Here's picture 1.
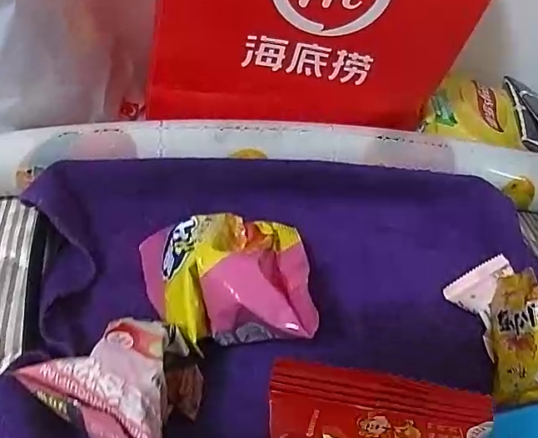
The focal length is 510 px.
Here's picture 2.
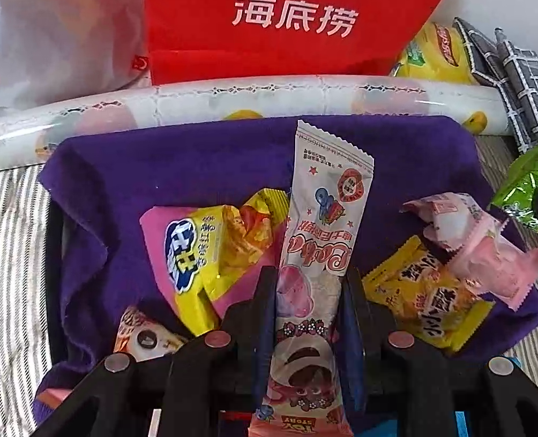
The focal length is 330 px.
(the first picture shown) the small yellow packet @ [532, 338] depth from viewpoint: 25 centimetres.
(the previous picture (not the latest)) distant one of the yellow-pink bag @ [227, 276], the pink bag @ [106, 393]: The yellow-pink bag.
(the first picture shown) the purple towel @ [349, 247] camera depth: 35 centimetres.
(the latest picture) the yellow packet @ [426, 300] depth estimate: 18 centimetres.
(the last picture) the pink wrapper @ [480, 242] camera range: 18 centimetres.
